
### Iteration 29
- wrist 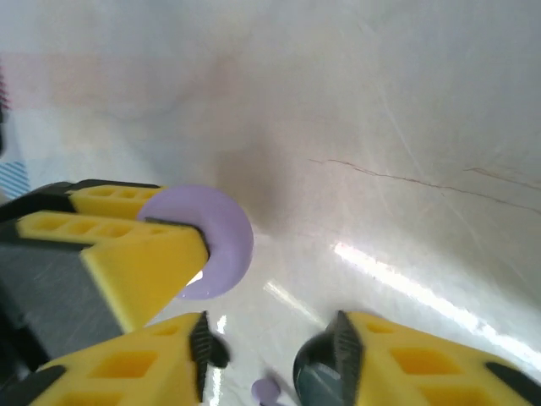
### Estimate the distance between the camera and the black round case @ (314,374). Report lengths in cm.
12.9 centimeters

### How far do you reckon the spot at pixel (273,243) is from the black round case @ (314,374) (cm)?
5.7 centimeters

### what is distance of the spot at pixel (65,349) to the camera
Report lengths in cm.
11.4 centimeters


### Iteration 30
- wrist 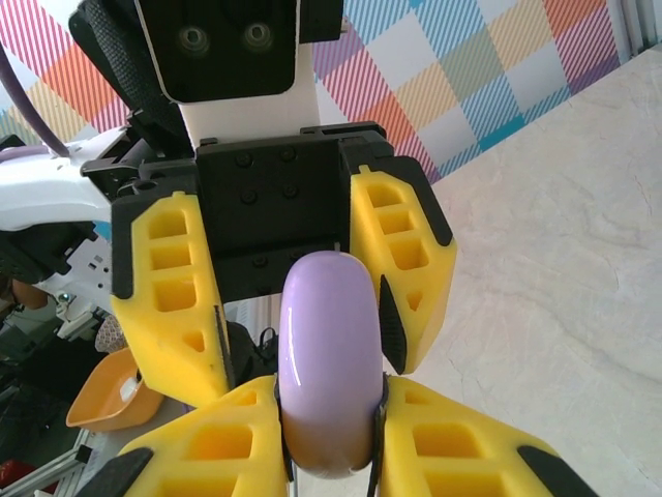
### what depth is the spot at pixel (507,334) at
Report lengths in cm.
45.3 centimeters

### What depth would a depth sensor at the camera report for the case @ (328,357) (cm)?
7.2 centimeters


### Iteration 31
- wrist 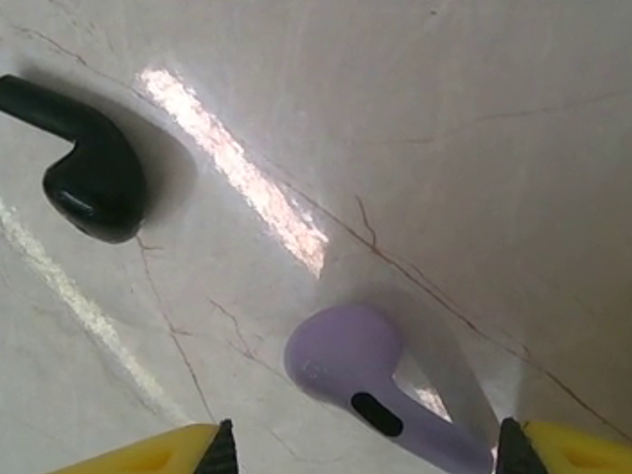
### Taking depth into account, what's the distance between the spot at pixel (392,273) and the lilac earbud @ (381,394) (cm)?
1.7 centimeters


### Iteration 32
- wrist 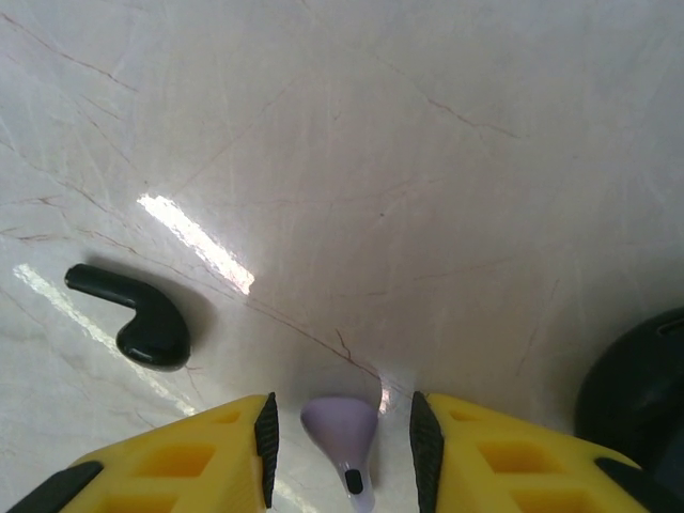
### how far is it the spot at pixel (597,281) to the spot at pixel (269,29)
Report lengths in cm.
7.5 centimeters

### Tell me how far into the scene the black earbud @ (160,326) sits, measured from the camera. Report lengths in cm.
8.9 centimeters


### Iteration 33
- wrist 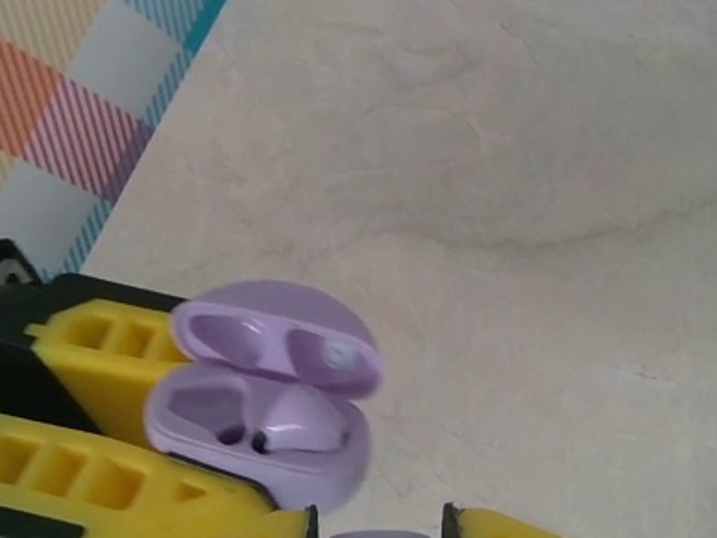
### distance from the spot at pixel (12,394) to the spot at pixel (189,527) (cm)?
6.6 centimeters

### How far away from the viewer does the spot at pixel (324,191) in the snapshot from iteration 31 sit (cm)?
9.9 centimeters

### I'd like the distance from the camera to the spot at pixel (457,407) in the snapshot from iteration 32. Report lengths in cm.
8.0 centimeters

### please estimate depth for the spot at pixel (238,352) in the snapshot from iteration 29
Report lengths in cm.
20.5 centimeters

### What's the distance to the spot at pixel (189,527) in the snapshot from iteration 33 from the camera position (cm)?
14.3 centimeters

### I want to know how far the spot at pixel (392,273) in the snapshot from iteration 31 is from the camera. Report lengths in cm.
9.9 centimeters

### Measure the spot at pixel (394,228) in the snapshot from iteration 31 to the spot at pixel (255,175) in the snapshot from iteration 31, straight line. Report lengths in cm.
2.2 centimeters

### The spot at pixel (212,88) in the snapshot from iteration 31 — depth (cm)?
10.1 centimeters

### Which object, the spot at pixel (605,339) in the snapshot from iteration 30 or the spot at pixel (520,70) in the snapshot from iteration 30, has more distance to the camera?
the spot at pixel (520,70) in the snapshot from iteration 30

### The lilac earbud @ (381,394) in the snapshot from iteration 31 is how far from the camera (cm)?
9.0 centimeters

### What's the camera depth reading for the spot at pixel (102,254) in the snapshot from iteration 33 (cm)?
66.1 centimeters

